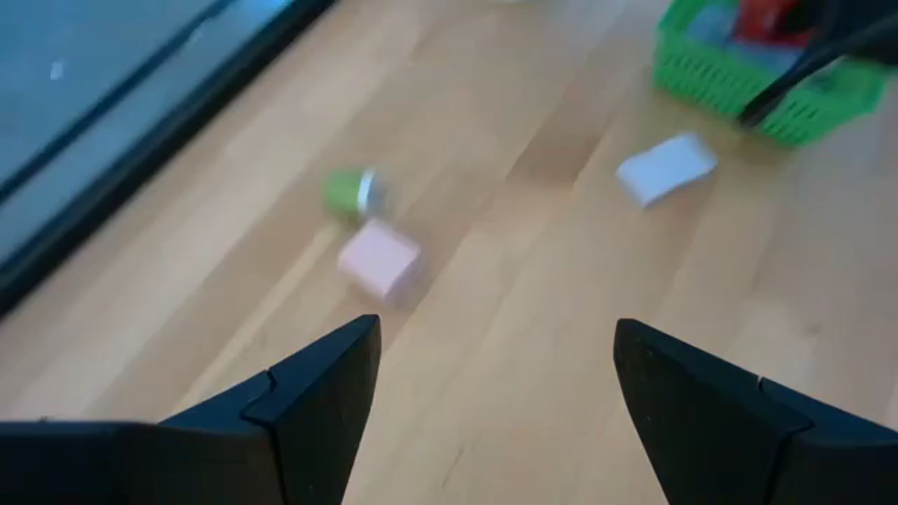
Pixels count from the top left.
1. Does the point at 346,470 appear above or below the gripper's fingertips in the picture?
In the picture, the point at 346,470 is below the gripper's fingertips.
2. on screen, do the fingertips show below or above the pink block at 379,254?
The fingertips appear below the pink block at 379,254 in the photo.
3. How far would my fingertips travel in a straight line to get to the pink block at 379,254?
From the fingertips, the distance to the pink block at 379,254 comes to 20.0 centimeters.
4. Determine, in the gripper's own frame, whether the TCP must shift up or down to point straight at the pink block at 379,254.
For pointing at the pink block at 379,254, the required vertical shift in the end effector's frame is down.
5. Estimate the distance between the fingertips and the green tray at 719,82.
The straight-line distance between the gripper tips and the green tray at 719,82 is 33.6 centimeters.
